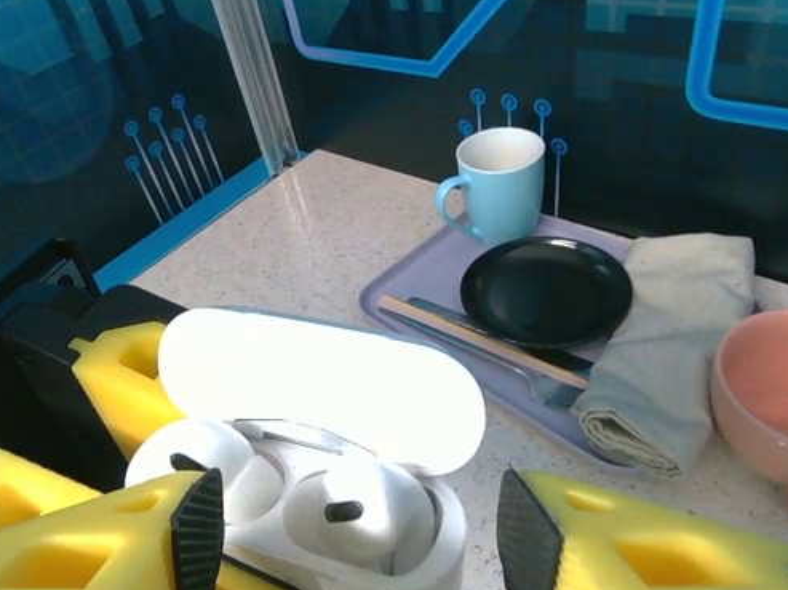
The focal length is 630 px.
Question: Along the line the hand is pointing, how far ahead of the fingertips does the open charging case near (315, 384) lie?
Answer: 1.9 centimeters in the pointing direction.

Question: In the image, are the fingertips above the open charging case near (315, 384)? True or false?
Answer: False.

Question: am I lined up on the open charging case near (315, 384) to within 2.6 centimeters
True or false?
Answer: True

